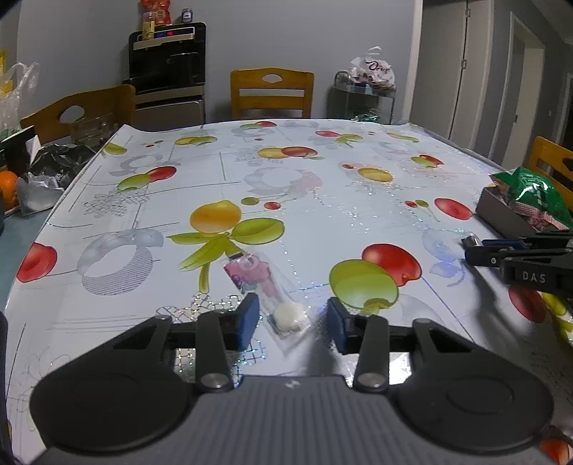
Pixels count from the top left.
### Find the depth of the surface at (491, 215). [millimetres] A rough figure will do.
272 mm

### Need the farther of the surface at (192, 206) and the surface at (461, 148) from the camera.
The surface at (461, 148)

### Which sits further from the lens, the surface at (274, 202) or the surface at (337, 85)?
The surface at (337, 85)

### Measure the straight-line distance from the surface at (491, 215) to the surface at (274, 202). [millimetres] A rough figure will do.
279 mm

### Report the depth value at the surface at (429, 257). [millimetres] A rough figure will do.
225 mm

